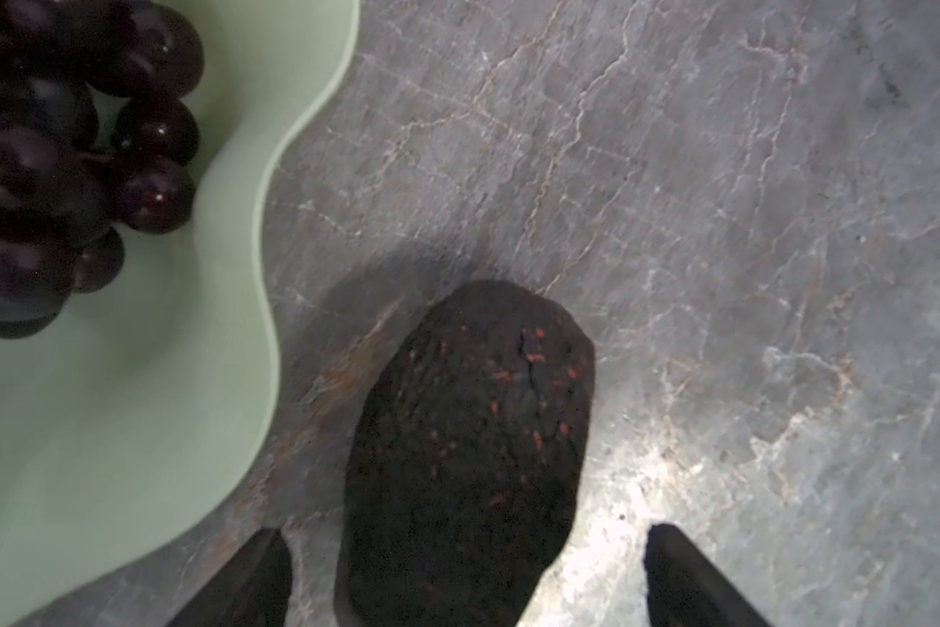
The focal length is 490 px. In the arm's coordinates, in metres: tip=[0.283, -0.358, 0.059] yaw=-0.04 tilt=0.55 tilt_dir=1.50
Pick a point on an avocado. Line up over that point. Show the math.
Avocado: pixel (475, 410)
Where the gripper would land: (451, 563)
Offset right in the image ≈ 0.004 m
Offset up in the image ≈ 0.027 m
Image right, in the arm's axes = (cos(yaw), sin(yaw)) = (cos(-0.04), sin(-0.04)) = (0.999, -0.040)
Image up, in the arm's axes = (-sin(yaw), cos(yaw)) = (0.040, 0.999)
Move = offset right × image right + offset up × image up = 0.004 × (0.999, -0.040) + 0.027 × (0.040, 0.999) = (0.005, 0.027) m
Goal = tip + move = (0.283, -0.358) + (0.005, 0.027) = (0.288, -0.331) m
Distance to move = √(0.005² + 0.027²) = 0.027 m
Lined up before the move (within 0.02 m)? 0.027 ≥ 0.02, so no
